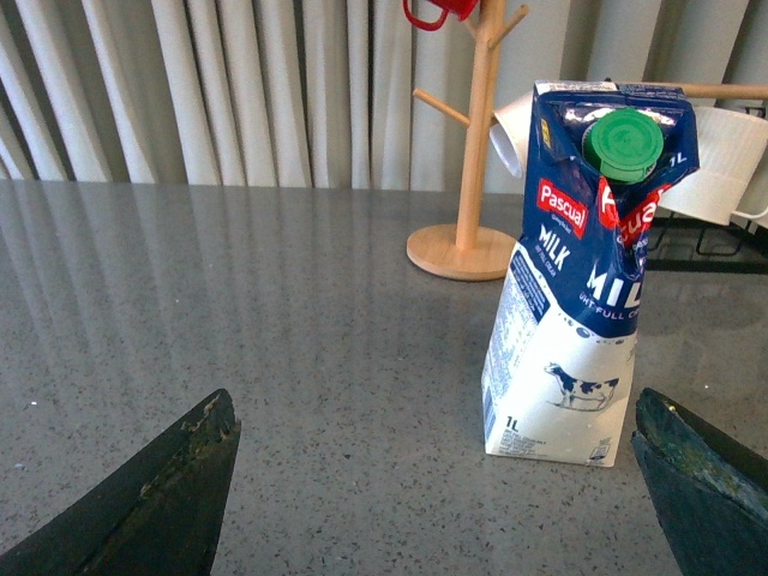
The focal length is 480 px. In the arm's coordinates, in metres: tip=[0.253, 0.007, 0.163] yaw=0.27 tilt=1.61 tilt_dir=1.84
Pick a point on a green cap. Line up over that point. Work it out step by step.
Green cap: pixel (625, 141)
Where the gripper would land: below the image
Gap right in the image ≈ 0.092 m
Gap up in the image ≈ 0.127 m
Image right, in the arm's axes = (cos(yaw), sin(yaw)) = (cos(0.27), sin(0.27)) = (0.964, 0.267)
Image up, in the arm's axes = (-sin(yaw), cos(yaw)) = (-0.267, 0.964)
Move = gap right * image right + gap up * image up = 0.092 * (0.964, 0.267) + 0.127 * (-0.267, 0.964) = (0.055, 0.147) m
Goal = tip + move = (0.253, 0.007) + (0.055, 0.147) = (0.308, 0.154) m
Length of the move = sqrt(0.055^2 + 0.147^2) = 0.157 m
Lined up before the move (within 0.02 m)? 0.157 >= 0.02, so no
